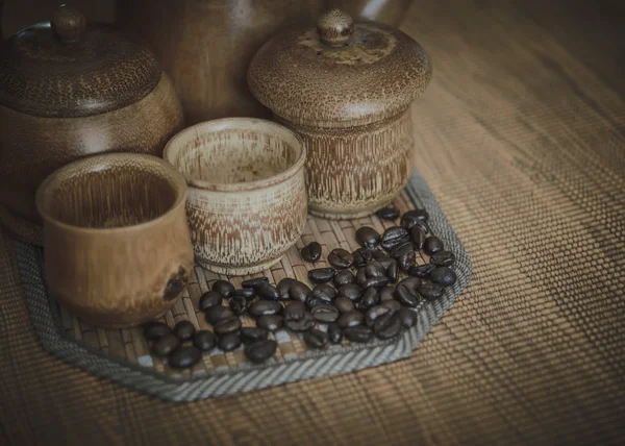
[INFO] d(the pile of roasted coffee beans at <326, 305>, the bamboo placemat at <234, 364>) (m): 0.045
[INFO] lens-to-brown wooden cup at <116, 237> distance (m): 0.424
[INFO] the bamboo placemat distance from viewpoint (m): 0.446
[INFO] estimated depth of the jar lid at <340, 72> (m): 0.484
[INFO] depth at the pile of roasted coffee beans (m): 0.465
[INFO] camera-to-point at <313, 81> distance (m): 0.483
